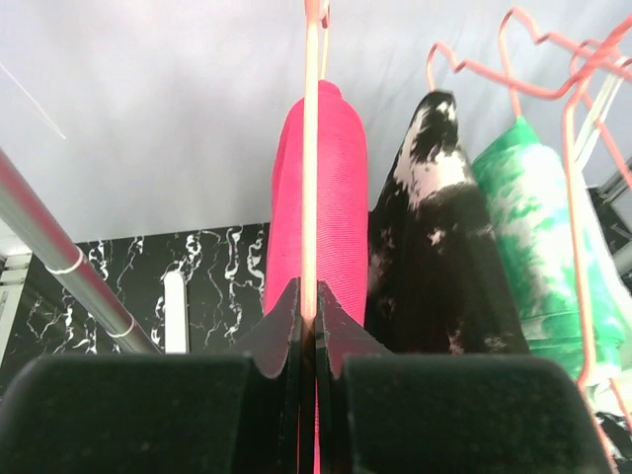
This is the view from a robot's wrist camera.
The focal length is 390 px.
**i need the depth for point (174,340)
Use a full sentence.**
In this image, the depth of point (174,340) is roughly 561 mm.

**Point (211,289) — depth? Use a full sentence.**
The camera sees point (211,289) at a depth of 630 mm.

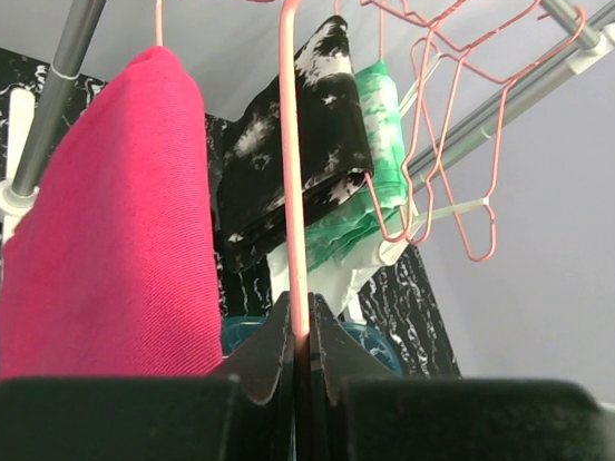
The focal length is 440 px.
**i need the depth for point (256,354)
Use a full sentence.**
In this image, the depth of point (256,354) is roughly 88 mm.

**Point (256,108) — depth? Use a full sentence.**
The camera sees point (256,108) at a depth of 608 mm.

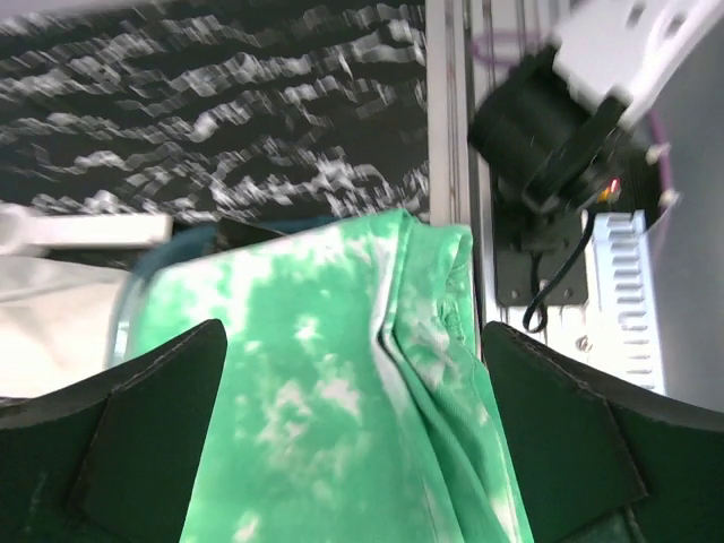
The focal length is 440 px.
**i need the depth for point (473,85)
Use a full sentence.**
In this image, the depth of point (473,85) is roughly 413 mm.

**Point (270,93) — depth? Use a full sentence.**
The camera sees point (270,93) at a depth of 454 mm.

